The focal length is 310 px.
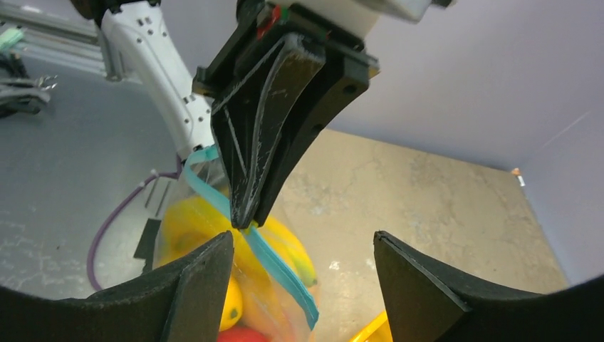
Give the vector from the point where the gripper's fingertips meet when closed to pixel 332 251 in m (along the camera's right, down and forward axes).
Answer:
(0.046, 0.108, 0.395)

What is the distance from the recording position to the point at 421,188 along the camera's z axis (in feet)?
2.304

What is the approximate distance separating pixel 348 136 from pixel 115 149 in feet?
1.584

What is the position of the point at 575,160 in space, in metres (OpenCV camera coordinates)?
(0.624, -0.034, 0.711)

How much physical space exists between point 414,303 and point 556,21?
72.1 cm

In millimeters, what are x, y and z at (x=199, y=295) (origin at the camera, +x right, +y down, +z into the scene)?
(-28, 32, 81)

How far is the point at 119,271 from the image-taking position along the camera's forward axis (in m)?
0.427

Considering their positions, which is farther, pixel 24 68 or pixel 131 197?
pixel 24 68

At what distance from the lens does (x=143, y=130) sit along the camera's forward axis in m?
0.579

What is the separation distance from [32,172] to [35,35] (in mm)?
371

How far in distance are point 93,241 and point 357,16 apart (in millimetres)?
469

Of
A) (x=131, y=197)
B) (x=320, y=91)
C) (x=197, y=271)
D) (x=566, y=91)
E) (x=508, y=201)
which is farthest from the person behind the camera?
(x=508, y=201)

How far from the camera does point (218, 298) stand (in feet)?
0.320

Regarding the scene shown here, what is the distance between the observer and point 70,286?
401mm

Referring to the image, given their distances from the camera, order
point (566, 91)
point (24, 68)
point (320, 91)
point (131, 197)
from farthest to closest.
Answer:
point (566, 91), point (24, 68), point (131, 197), point (320, 91)

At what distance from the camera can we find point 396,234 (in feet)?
1.977

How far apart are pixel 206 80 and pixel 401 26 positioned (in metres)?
0.502

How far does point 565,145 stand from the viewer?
741 millimetres

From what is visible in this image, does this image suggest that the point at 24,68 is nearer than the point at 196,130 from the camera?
No

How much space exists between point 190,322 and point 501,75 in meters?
0.763

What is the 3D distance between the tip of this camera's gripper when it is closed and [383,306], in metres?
0.055

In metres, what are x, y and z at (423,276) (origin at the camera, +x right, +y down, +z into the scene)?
(0.029, 0.026, 0.078)

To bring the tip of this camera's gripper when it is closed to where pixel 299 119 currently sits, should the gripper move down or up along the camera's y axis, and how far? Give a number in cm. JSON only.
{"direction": "up", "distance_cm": 5.8}

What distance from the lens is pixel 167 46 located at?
397 millimetres

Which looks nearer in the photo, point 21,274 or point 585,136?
point 21,274

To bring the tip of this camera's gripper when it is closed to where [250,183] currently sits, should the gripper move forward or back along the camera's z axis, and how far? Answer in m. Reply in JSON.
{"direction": "forward", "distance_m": 0.039}

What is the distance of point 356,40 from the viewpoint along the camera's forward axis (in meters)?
0.166
